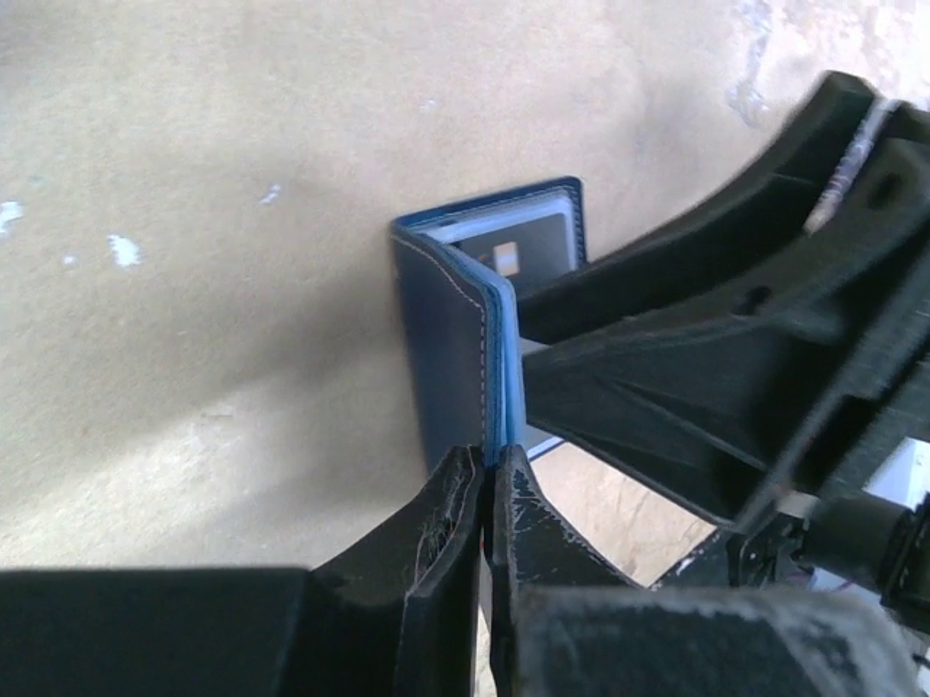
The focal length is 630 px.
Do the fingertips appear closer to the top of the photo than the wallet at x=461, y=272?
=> No
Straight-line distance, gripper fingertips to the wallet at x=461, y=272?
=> Roughly 4.5 centimeters
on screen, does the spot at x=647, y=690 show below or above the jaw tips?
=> Below
